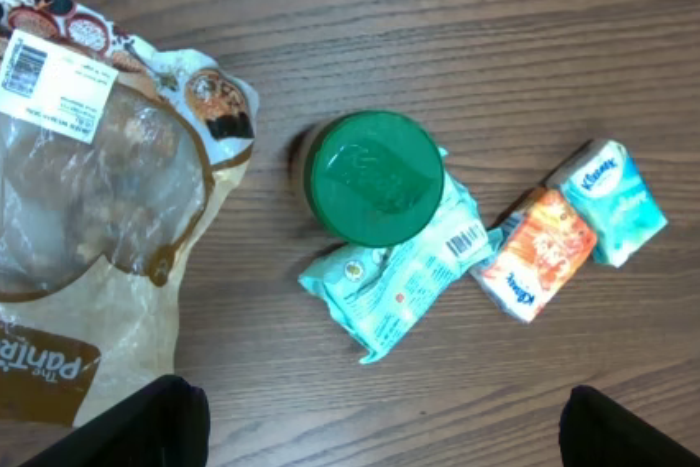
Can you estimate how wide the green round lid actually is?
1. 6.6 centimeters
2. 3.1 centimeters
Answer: 1.
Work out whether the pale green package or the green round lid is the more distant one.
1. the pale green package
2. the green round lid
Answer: 1.
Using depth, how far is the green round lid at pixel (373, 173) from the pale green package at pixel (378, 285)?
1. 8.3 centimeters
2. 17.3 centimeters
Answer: 1.
